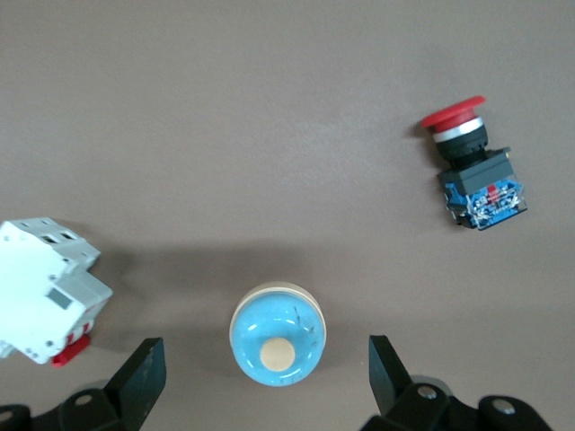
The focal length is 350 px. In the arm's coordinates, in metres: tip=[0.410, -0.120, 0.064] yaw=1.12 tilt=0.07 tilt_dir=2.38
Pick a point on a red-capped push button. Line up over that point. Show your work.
Red-capped push button: at (447, 118)
Where the gripper would land: (268, 314)
Error right in the picture ≈ 0.108 m
Error up in the picture ≈ 0.116 m
Picture right, in the arm's axes = (cos(yaw), sin(yaw)) = (cos(1.12), sin(1.12)) = (0.436, 0.900)
Picture up, in the arm's axes = (-sin(yaw), cos(yaw)) = (-0.900, 0.436)
Move = error right × picture right + error up × picture up = 0.108 × (0.436, 0.900) + 0.116 × (-0.900, 0.436) = (-0.057, 0.148) m
New position = tip + move = (0.410, -0.120) + (-0.057, 0.148) = (0.353, 0.028) m
Distance to move = √((-0.057)² + 0.148²) = 0.159 m
Already lined up (within 0.02 m)? 0.159 ≥ 0.02, so no
